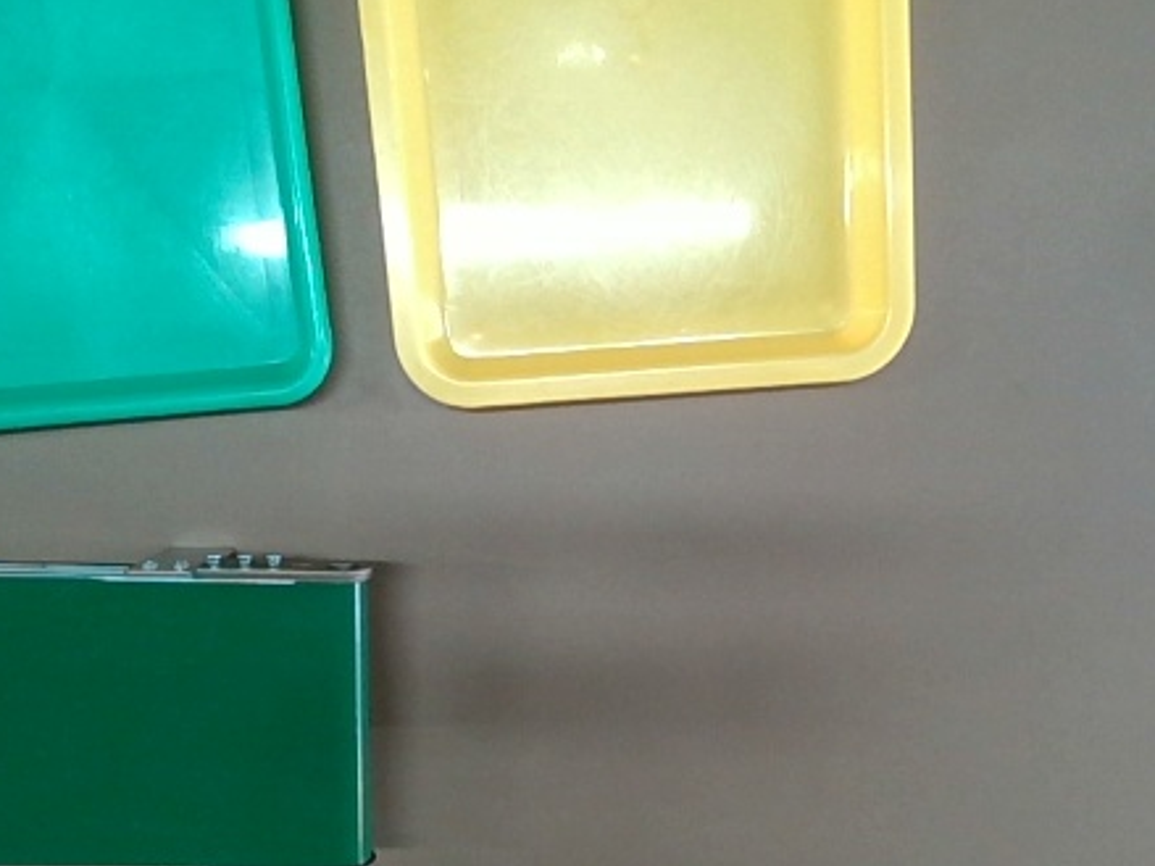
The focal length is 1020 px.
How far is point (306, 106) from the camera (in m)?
0.515
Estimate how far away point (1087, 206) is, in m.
0.537
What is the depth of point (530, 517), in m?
0.556
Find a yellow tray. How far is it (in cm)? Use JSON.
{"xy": [635, 140], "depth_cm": 52.1}
